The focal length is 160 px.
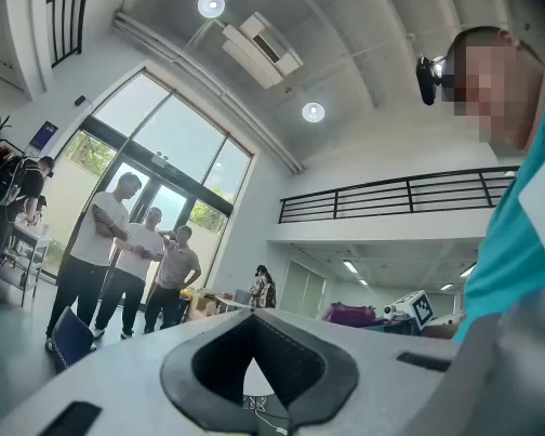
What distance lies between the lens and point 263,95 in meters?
4.18

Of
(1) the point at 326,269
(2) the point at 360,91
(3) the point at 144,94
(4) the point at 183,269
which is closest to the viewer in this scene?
(4) the point at 183,269

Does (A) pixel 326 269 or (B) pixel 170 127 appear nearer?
(B) pixel 170 127

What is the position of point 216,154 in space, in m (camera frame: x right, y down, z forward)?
(-1.332, -1.590, 3.729)

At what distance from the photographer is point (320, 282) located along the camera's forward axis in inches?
259.50

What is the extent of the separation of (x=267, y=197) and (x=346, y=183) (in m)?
2.04

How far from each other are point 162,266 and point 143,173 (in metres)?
1.98

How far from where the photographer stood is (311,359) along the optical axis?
6.4 cm

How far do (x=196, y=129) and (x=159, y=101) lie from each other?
1.09m

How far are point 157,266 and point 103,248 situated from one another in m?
1.82

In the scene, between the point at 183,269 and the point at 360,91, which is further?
the point at 360,91

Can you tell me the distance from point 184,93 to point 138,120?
133.3 centimetres

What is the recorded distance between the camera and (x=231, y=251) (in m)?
3.47

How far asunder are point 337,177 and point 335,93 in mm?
2328

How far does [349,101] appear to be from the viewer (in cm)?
384.5

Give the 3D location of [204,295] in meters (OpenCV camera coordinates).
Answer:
(-1.207, 1.424, 2.606)

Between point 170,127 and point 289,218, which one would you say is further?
point 289,218

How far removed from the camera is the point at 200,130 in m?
3.49

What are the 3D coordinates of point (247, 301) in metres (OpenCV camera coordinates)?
(-0.502, 1.747, 3.129)

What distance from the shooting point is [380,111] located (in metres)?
3.99

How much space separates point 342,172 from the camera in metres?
4.01

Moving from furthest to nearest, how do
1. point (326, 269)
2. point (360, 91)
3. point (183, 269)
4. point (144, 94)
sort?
point (326, 269)
point (360, 91)
point (144, 94)
point (183, 269)

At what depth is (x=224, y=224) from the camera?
373.6cm
